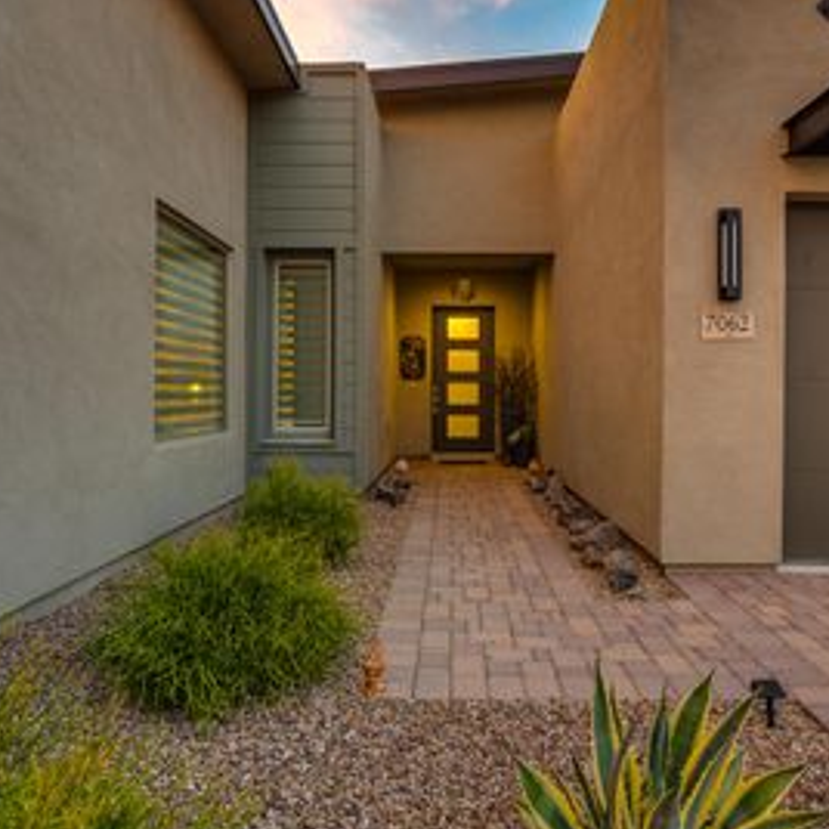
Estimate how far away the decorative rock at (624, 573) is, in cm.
356.4
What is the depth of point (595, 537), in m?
4.38
